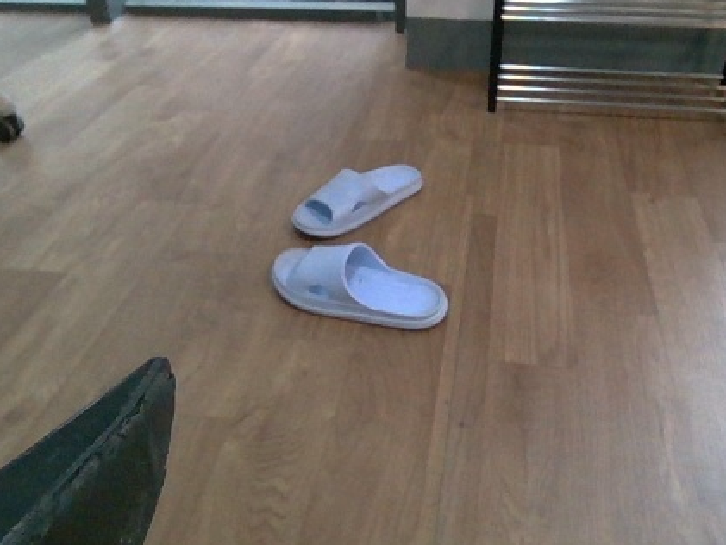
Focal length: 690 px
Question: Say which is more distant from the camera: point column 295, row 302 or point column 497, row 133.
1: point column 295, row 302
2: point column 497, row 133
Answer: 2

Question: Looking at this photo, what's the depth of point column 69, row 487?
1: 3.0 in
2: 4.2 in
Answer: 1

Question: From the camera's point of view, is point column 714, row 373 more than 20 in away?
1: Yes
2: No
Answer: 1

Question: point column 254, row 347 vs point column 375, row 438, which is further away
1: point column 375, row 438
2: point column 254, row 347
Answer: 2

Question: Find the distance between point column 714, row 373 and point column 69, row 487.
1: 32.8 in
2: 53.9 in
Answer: 1

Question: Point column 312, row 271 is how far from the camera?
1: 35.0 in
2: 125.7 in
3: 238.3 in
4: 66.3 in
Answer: 1

